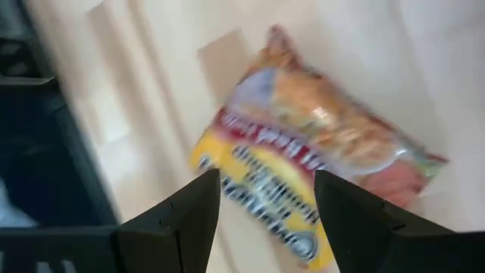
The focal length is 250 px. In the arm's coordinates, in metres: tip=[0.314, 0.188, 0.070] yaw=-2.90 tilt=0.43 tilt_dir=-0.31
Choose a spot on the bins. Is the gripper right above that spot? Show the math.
Bins: at (45, 152)
Where the gripper would land: (282, 166)
Gap right in the picture ~ -0.246 m
Gap up in the picture ~ -0.013 m (measured parallel to the ground, though from here the point appears above the landing spot)
Picture right, in the arm's axes = (cos(yaw), sin(yaw)) = (cos(-2.90), sin(-2.90)) = (-0.971, -0.239)
Picture up, in the arm's axes = (-sin(yaw), cos(yaw)) = (0.239, -0.971)
Move = gap right * picture right + gap up * picture up = -0.246 * (-0.971, -0.239) + (-0.013) * (0.239, -0.971) = (0.236, 0.071) m
Target = tip + move = (0.314, 0.188) + (0.236, 0.071) = (0.550, 0.259) m
Distance to move = sqrt(0.236**2 + 0.071**2) = 0.246 m
Lined up (within 0.02 m)? 0.246 >= 0.02, so no
